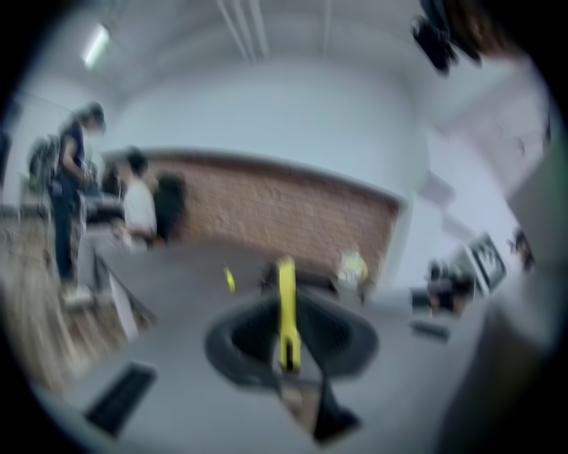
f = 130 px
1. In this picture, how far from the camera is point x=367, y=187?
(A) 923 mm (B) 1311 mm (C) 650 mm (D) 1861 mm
(A) 923 mm
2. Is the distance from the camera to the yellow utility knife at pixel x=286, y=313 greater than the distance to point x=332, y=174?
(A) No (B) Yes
(A) No
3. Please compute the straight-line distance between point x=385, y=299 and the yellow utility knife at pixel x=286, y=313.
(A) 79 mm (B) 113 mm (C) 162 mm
(B) 113 mm
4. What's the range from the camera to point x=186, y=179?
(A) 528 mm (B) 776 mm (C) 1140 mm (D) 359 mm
(C) 1140 mm
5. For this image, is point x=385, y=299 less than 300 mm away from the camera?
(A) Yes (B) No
(A) Yes
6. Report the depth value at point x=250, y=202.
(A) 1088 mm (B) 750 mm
(A) 1088 mm
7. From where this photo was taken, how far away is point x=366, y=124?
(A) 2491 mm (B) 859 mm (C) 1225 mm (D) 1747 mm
(B) 859 mm
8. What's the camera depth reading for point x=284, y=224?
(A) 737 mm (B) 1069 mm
(B) 1069 mm
